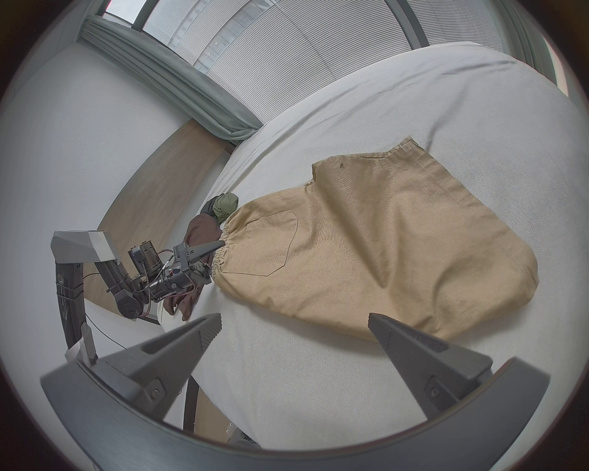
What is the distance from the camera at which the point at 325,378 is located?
0.439 ft

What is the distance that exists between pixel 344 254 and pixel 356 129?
0.30 meters

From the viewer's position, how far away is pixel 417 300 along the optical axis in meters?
0.12

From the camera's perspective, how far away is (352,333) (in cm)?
13.3

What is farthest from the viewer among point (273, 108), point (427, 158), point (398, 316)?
point (273, 108)

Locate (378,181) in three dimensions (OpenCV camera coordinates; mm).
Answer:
(119, -76, 201)

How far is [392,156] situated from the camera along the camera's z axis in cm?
20.6

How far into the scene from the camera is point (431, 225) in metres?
0.14

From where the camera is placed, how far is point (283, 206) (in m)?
0.28

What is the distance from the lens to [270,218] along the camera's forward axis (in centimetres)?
29.6

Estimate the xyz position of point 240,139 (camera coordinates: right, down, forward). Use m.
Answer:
(-0.436, -0.791, 1.140)

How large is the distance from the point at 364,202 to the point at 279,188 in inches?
9.75

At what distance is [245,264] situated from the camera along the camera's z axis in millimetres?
259

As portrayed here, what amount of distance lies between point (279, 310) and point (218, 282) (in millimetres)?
173

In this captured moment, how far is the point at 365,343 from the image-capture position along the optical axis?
0.433ft

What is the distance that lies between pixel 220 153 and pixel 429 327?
1.48 metres

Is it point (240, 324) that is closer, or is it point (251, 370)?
point (251, 370)

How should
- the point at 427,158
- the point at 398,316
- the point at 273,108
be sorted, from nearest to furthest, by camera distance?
1. the point at 398,316
2. the point at 427,158
3. the point at 273,108

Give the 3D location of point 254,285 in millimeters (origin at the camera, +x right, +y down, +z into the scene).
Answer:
(-57, 70, 218)

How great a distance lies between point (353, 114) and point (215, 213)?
546 mm

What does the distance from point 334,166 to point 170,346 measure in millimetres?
237

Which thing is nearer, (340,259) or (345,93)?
(340,259)

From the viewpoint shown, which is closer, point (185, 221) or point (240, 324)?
point (240, 324)
